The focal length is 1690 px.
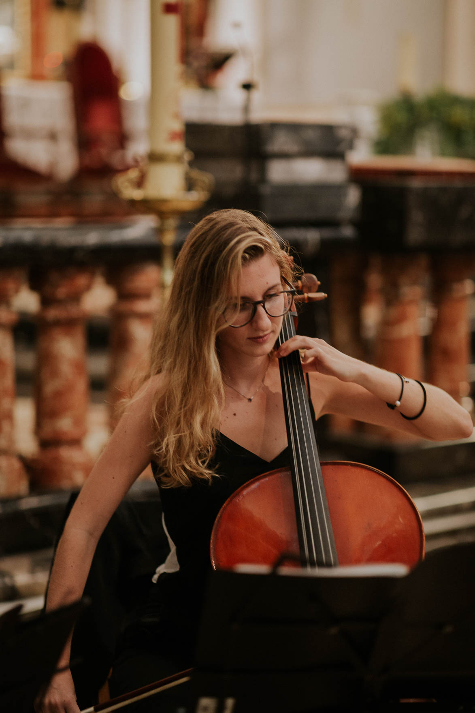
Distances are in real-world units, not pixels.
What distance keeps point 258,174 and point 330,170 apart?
12.3 inches

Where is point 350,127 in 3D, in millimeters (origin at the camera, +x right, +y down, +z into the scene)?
(421, -857, 6316)

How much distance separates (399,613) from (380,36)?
19.5 meters

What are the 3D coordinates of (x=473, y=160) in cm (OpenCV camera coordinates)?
(232, -193, 1659)

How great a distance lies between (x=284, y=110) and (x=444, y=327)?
13638 millimetres

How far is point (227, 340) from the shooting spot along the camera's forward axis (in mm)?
3213

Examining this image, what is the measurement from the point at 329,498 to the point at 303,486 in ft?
0.24

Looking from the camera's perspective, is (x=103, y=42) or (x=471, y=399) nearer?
(x=471, y=399)

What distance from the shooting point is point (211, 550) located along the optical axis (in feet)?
9.09

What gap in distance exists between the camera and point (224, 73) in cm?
1639

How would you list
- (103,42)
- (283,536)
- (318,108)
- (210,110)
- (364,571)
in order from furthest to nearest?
(318,108) > (103,42) > (210,110) > (283,536) > (364,571)

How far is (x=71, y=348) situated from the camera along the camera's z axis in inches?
214

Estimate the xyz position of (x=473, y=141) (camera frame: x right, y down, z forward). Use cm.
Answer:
(238, -217, 1702)

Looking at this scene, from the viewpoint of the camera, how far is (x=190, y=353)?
3.13m

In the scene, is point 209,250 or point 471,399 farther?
point 471,399

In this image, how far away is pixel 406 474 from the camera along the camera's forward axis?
22.0 ft

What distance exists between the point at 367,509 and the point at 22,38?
45.0 feet

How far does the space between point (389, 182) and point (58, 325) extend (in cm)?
170

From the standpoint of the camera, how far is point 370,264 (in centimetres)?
706

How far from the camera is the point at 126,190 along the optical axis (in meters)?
4.48

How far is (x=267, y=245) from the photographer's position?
119 inches

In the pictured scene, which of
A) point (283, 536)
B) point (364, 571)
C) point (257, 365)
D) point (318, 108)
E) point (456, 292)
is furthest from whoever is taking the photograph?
point (318, 108)

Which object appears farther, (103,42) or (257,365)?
(103,42)
